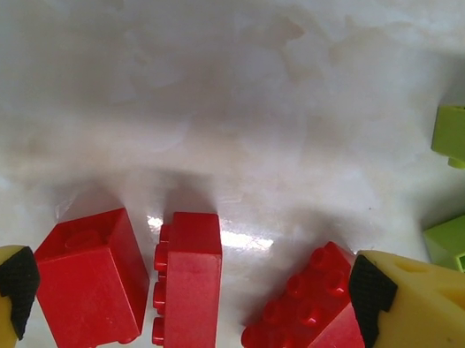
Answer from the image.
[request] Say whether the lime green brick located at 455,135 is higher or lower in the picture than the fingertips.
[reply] The lime green brick located at 455,135 is higher in the picture.
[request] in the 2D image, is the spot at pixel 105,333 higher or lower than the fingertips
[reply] The spot at pixel 105,333 is lower in the 2D image.
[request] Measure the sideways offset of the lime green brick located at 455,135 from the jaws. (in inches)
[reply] Lining my fingers up with the lime green brick located at 455,135 takes a sideways move of 3.9 inches right.
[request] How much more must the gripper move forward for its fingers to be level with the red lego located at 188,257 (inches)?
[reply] The remaining forward travel before the fingers are even with the red lego located at 188,257 is 0.8 inches.
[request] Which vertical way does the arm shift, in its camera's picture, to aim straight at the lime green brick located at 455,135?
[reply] To face the lime green brick located at 455,135 head-on, the arm should shift in its camera frame up.
